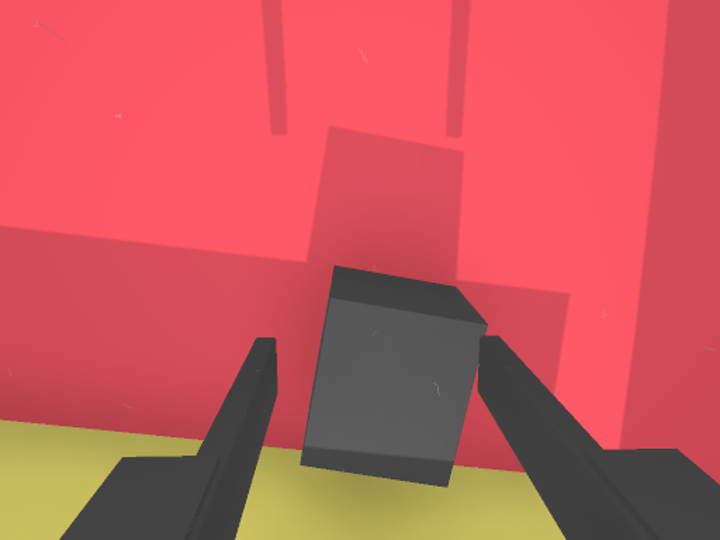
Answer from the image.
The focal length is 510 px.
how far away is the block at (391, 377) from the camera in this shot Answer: 172 millimetres
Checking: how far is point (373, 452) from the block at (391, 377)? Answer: 28 millimetres
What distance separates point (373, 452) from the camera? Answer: 177 millimetres
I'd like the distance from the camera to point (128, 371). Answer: 224 millimetres
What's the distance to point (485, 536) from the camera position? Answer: 193 millimetres
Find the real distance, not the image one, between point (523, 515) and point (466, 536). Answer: 32 millimetres
